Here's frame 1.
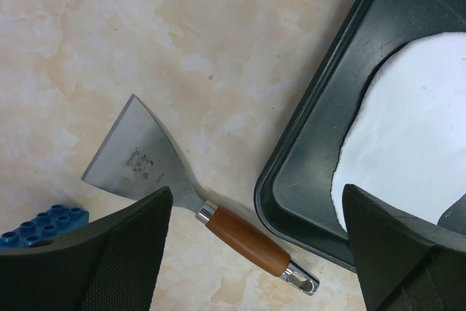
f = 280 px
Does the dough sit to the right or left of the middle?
right
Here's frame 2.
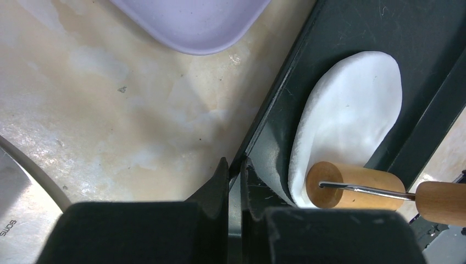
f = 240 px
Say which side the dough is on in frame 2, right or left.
right
